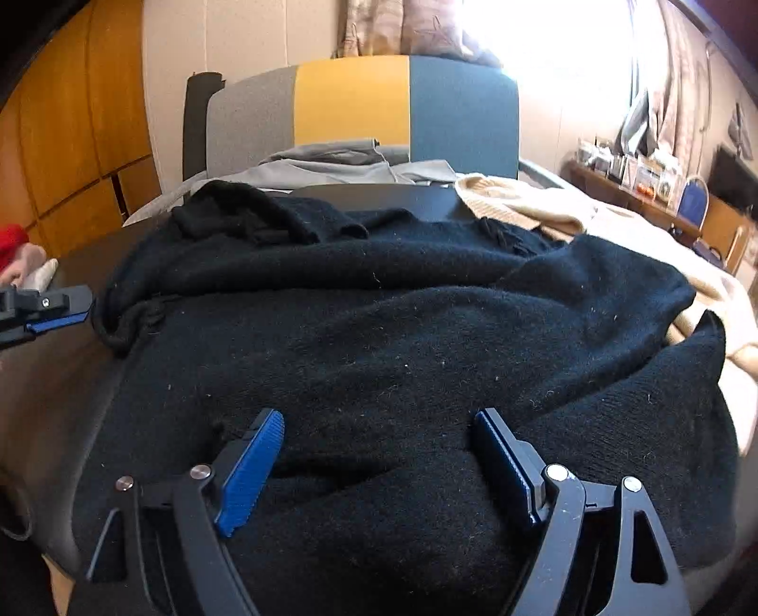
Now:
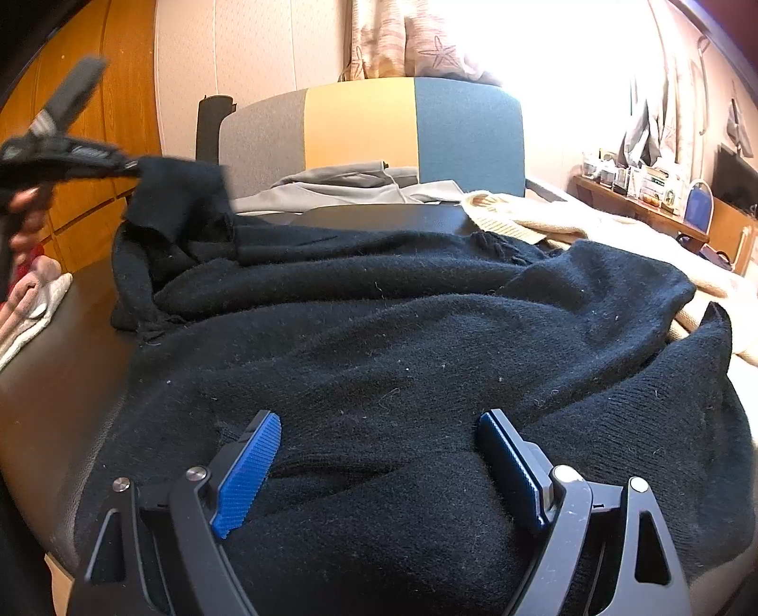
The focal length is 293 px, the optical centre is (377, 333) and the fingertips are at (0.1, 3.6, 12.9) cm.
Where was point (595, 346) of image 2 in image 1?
[592, 346]
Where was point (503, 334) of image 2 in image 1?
[502, 331]
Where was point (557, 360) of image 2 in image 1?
[554, 360]
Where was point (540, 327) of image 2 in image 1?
[539, 324]
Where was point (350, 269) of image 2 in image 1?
[349, 254]
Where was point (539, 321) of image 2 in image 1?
[538, 318]
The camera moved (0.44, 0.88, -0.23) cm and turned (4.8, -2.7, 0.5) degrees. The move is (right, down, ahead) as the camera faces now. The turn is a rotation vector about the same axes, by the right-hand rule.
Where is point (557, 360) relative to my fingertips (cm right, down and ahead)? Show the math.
In image 1: (554, 360)
Lens distortion: too large to triangulate
Estimated depth ≈ 12.2 cm
Right of the camera ≈ 8.7 cm
Down from the camera ≈ 1.3 cm
From the fingertips = (right, down, depth) - fingertips = (8.7, 1.3, 12.2) - (0.1, 3.6, 12.9) = (8.6, -2.3, -0.7) cm
Would the fingertips close on that exact spot? no
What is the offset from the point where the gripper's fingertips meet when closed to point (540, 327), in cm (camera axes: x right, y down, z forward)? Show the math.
In image 1: (539, 324)
Lens distortion: large, but it mostly cancels out here
Without the rotation = (539, 324) rotated by (-4.8, 2.7, -0.5) degrees = (558, 347)
Parallax in y = 347 - 327 = 20 px
Pixels from centre = 347 - 333 = 14 px
Depth = (focal length × move down - pixels from centre × move ahead) / parallax = (293 × 0.88 - 14 × (-0.23)) / 20 = (257.84 - (-3.22)) / 20 = 261.06 / 20 = 13.1 cm
Right of the camera ≈ 8.2 cm
Down from the camera ≈ -0.3 cm
From the fingertips = (right, down, depth) - fingertips = (8.2, -0.3, 13.1) - (0.1, 3.6, 12.9) = (8.1, -3.9, 0.2) cm
Would the fingertips close on that exact spot? no
